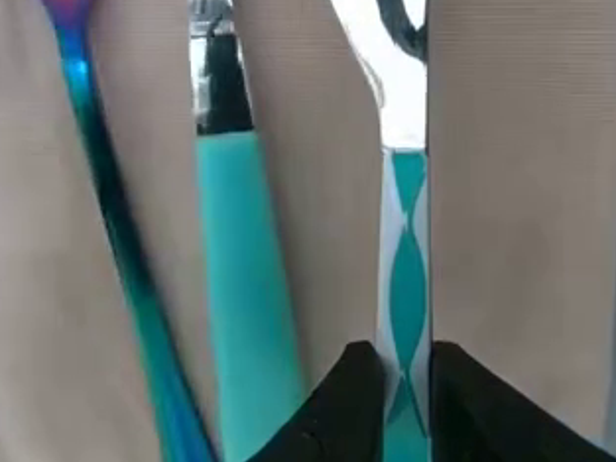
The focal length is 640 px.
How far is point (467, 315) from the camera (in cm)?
12.4
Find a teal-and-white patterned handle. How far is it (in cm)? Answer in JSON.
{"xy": [404, 297], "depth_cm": 11.7}
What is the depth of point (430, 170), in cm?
11.7
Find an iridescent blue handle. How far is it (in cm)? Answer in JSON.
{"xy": [123, 240], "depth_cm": 12.7}
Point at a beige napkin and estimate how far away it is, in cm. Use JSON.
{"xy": [526, 160], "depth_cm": 11.4}
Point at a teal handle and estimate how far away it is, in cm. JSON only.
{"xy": [243, 278], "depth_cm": 12.5}
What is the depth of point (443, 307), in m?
0.12
